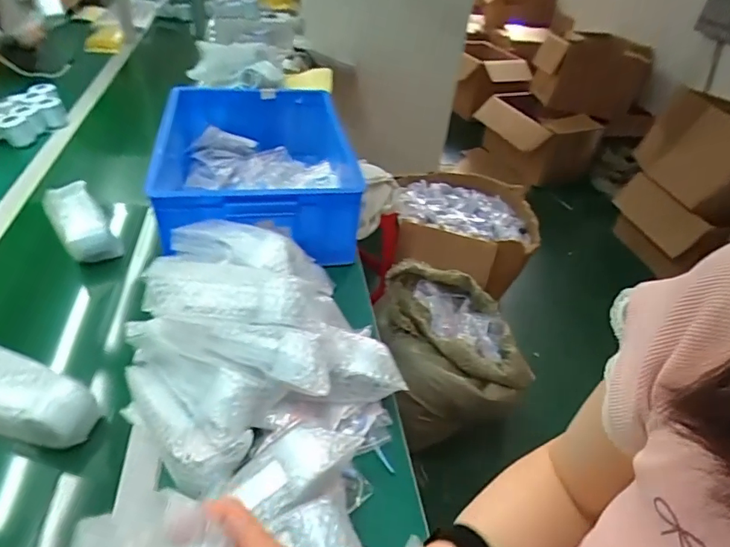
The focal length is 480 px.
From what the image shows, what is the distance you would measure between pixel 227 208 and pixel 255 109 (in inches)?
18.07

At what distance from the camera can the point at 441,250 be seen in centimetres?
161.6

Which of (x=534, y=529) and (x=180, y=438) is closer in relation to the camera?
(x=534, y=529)

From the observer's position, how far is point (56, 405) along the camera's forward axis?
529 mm

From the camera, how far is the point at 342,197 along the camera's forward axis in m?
0.787

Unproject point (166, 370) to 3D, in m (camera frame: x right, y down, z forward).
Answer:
(-0.258, 0.126, 0.622)

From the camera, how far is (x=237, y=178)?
997 mm

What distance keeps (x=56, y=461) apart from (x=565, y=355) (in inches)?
59.59

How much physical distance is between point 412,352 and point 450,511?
466 mm

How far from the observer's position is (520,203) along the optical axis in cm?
180.8

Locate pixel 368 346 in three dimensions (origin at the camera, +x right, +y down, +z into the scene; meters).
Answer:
(0.005, 0.094, 0.619)

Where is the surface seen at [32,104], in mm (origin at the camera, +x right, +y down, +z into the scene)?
(-795, -404, 1145)

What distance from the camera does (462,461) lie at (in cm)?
129.1

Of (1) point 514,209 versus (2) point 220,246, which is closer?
(2) point 220,246

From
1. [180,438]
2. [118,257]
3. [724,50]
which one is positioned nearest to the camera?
[180,438]

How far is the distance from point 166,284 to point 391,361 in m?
0.289

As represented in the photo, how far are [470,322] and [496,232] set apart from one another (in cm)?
48.7

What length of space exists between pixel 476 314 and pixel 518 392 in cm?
24.6

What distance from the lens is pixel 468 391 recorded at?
1.159 metres

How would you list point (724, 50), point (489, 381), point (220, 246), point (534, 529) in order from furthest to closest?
point (724, 50)
point (489, 381)
point (220, 246)
point (534, 529)

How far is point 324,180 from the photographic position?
977mm

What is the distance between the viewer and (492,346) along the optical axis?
1282 mm

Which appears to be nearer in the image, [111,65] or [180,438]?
[180,438]
